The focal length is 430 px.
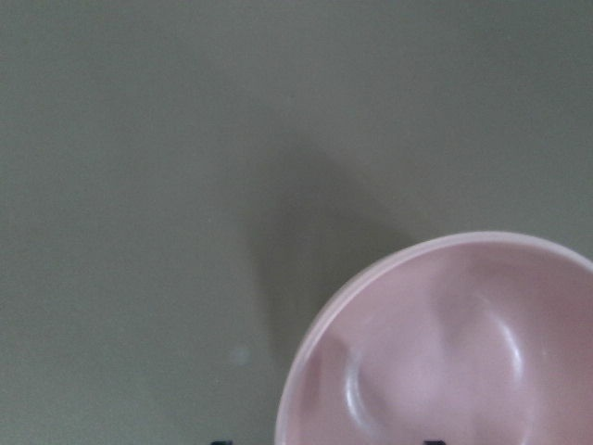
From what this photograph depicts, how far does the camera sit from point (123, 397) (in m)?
0.180

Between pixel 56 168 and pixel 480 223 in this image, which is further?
pixel 480 223

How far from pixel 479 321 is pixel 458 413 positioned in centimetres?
4.2

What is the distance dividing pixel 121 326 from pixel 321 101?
0.125 meters

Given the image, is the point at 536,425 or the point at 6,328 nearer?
the point at 6,328

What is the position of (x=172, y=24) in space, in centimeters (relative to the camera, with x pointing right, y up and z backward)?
(-5.0, 8.1, -17.4)

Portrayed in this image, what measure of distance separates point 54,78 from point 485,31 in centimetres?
18.2

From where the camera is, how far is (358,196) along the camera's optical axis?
0.612ft

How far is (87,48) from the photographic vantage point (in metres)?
0.171

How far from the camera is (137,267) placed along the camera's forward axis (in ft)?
0.584

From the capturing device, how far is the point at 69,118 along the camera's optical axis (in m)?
0.172

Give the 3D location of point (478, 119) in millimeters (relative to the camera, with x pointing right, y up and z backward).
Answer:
(81, 47, -191)

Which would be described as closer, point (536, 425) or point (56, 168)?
point (56, 168)

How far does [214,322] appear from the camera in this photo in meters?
0.182

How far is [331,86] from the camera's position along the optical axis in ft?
0.597

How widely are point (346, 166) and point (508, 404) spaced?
5.08 inches

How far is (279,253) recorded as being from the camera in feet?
0.602

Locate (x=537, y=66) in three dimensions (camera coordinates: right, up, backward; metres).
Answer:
(0.108, 0.071, -0.193)

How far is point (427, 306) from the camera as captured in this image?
0.609 ft

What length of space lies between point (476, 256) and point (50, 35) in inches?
7.68

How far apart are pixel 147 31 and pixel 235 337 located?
0.131m
